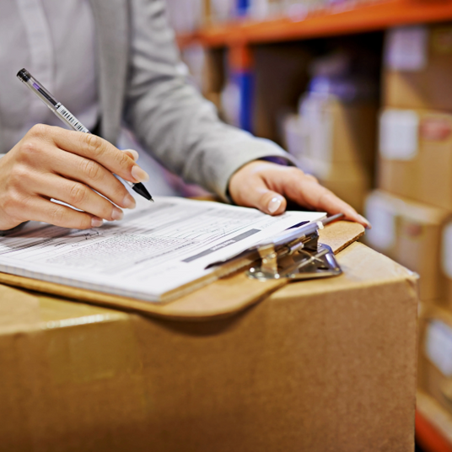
Would you say point [97, 351] or the black pen located at [67, 118] is farther from the camera? Tell me briefly. The black pen located at [67, 118] sits farther back.
How far does point [45, 62] lie from the point of view of this shot, in cm? Tell me briefly. Approximately 76.7 centimeters.
How far into the scene is point [98, 115], counting from the camera, in cm? Tell me briefly. Depth: 85.3 centimeters.
how far is point [97, 351] from the black pen located at [67, 118] in real life
Report lengths in cm. Tell me briefly. About 21.4 centimeters apart.
How far off is point [98, 115] from point [94, 4], in cm? Tell me briefly. Around 12.4 centimeters, point to point.
What's the distance from my viewpoint to point [94, 4], in cm? Tell me briefly. It's about 78.9 centimeters away.
